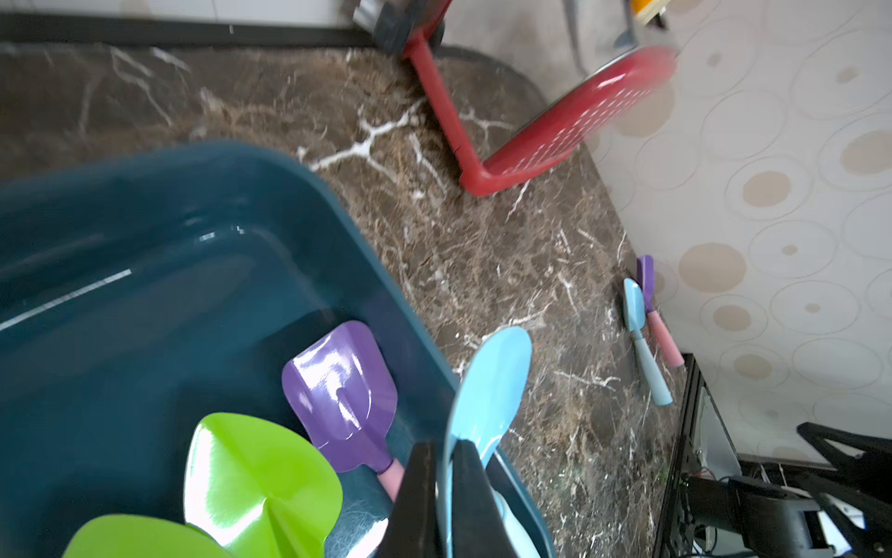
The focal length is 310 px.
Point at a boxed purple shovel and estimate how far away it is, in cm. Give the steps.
Position in the image: (343, 391)
Endpoints: (310, 440), (396, 397)
Apparent size = sqrt((396 - 310)**2 + (440 - 397)**2) = 96 px
Real size ~ 6.5 cm
Distance from the camera = focal length * real size / apparent size = 310 * 6.5 / 96 = 21.0 cm
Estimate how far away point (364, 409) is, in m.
0.23
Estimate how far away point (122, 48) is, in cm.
20.1
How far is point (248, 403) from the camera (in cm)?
19.4
